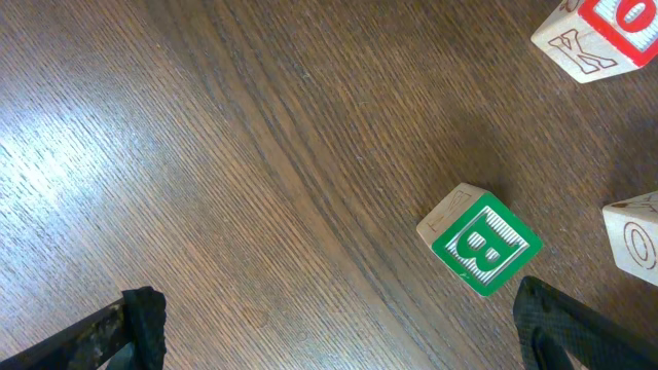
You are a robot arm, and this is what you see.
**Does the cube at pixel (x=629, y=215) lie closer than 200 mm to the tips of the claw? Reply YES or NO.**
YES.

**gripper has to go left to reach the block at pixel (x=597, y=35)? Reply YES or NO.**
NO.

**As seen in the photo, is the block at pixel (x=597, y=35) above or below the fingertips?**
Above.

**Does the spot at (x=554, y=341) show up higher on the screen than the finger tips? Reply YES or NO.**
NO.

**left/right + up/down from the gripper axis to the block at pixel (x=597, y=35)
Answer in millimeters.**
Right: 91 mm; up: 69 mm.

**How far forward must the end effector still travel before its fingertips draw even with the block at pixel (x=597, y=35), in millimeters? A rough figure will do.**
~52 mm.

